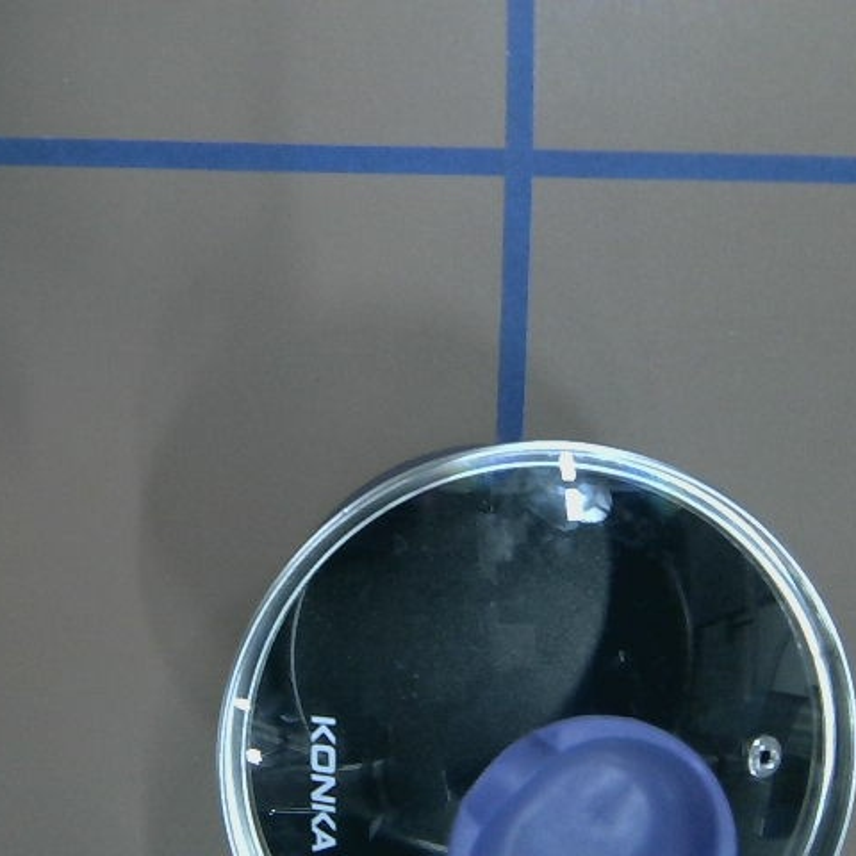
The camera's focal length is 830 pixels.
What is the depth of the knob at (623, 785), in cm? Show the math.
True size ~ 5.4 cm
Edge pixels: (473, 785), (721, 785)
Apparent size = 721 - 473 = 248 px
Depth = focal length * true size / apparent size = 830 * 5.4 / 248 = 18.1 cm
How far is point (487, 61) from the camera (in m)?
0.30
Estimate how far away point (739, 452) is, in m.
0.31
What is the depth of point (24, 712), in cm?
31.5
